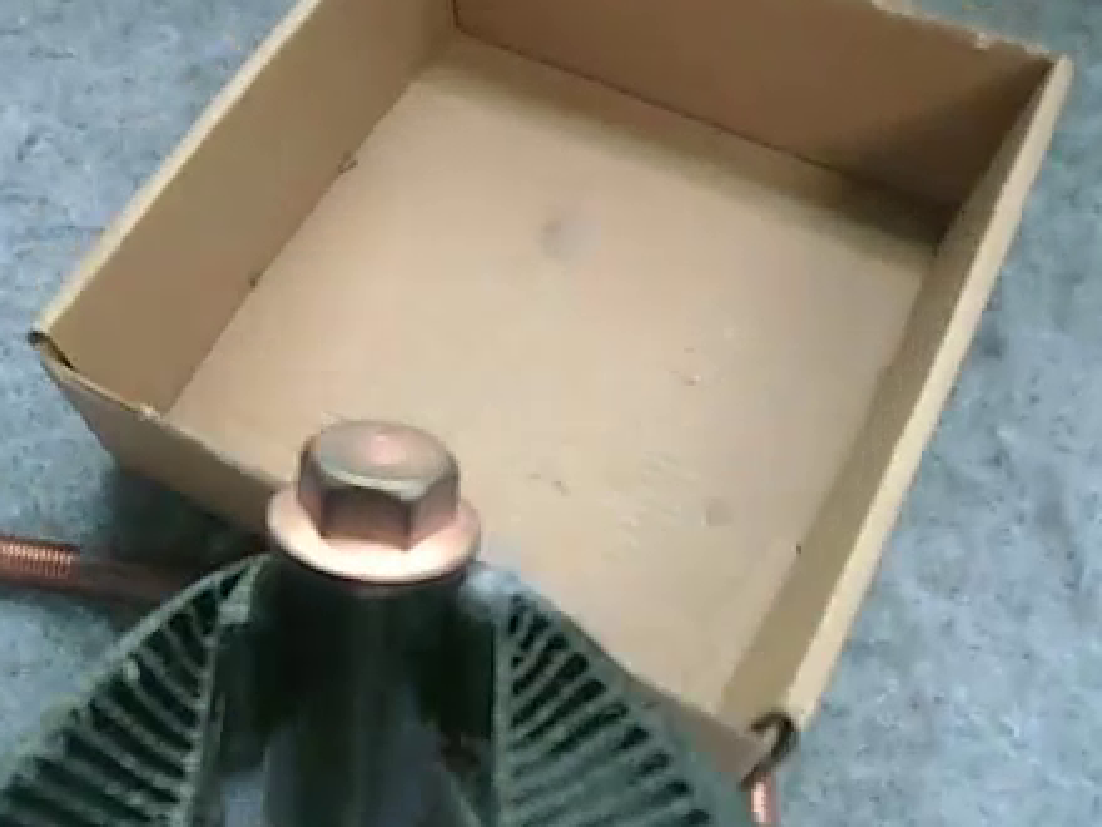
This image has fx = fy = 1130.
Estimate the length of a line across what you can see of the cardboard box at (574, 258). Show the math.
Physical span ≈ 15.4 cm
Endpoints: (210, 108), (937, 408)
Span in the image = √((937 − 210)² + (408 − 108)²) = 786 px
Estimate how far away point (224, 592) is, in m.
0.116
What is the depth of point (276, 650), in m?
0.114
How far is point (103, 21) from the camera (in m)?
0.326
